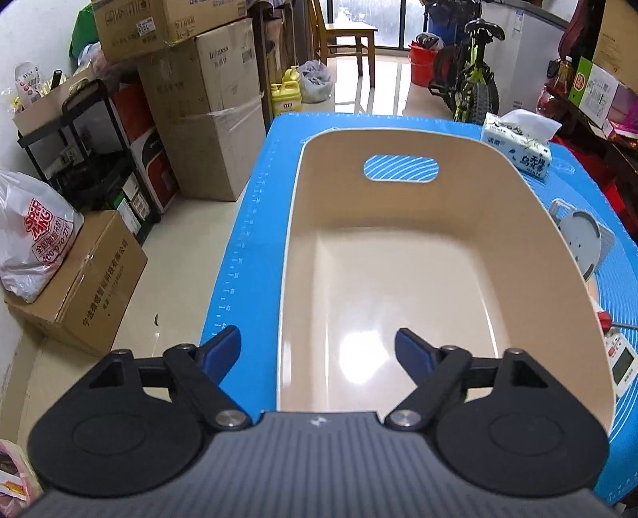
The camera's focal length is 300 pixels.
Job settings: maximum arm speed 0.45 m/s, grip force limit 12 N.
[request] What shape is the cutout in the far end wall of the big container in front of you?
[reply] A rounded, elongated slot
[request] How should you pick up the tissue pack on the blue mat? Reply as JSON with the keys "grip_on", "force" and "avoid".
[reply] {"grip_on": "the sides of the pack", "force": "gentle", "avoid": "pulling on the tissue sticking out of the top"}
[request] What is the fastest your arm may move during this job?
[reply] My arm may move at no more than 0.45 m/s.
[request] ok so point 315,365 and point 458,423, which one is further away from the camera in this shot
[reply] point 315,365
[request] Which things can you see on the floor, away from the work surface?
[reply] Cardboard boxes, a black rack, a yellow jug, a red bucket, a wooden chair, a bicycle
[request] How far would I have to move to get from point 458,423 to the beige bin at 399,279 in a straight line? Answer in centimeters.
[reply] 24.6 centimeters
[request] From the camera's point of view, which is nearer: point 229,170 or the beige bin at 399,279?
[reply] the beige bin at 399,279
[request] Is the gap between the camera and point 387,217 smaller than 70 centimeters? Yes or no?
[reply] yes
